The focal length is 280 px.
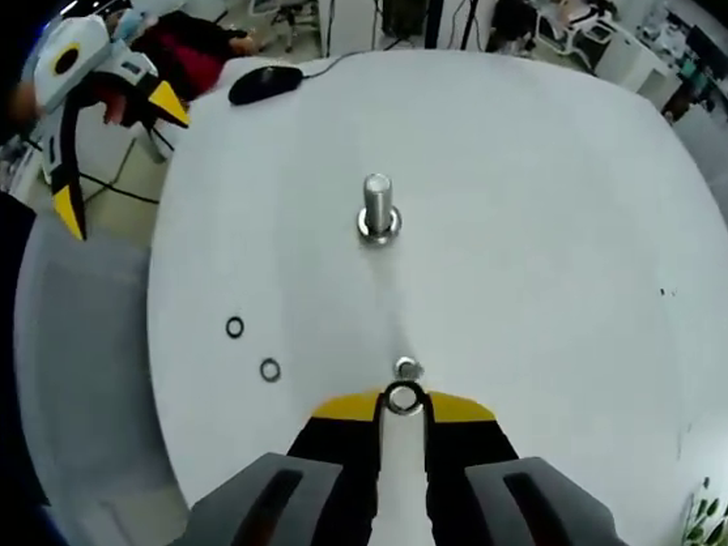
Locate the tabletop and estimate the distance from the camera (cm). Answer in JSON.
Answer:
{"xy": [553, 216], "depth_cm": 23.1}

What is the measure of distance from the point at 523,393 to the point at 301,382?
0.577 ft

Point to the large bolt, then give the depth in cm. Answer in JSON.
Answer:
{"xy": [379, 207], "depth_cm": 18.4}

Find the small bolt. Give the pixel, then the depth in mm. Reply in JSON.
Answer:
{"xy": [408, 370], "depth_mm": 193}

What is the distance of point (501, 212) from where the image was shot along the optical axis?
0.23m

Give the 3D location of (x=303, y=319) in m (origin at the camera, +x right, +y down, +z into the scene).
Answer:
(-0.048, 0.036, 0.213)

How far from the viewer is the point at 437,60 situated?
332mm

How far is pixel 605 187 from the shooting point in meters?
0.24

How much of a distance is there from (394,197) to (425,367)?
0.489ft

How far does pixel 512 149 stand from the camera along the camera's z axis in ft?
0.86

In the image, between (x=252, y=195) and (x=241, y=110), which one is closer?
(x=252, y=195)

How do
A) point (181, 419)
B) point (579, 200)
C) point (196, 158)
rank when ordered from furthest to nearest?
1. point (196, 158)
2. point (579, 200)
3. point (181, 419)

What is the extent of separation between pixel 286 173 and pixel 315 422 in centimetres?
24.6

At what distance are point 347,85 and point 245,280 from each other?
0.922 feet

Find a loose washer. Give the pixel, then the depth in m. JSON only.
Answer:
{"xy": [235, 327], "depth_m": 0.214}

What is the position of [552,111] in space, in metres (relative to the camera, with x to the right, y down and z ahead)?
(0.272, -0.244, 0.290)

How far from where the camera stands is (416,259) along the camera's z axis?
0.22 metres

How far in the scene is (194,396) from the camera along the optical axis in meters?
0.20

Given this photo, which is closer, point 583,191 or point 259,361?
point 259,361

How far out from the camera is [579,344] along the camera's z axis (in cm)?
18.8

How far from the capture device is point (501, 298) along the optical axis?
8.21 inches
